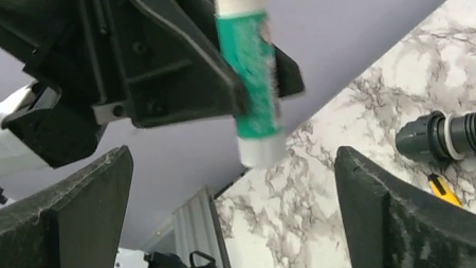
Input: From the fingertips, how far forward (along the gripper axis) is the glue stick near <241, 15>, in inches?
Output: 1.4in
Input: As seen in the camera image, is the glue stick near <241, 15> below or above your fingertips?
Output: above
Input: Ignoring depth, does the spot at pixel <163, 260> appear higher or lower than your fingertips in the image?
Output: lower
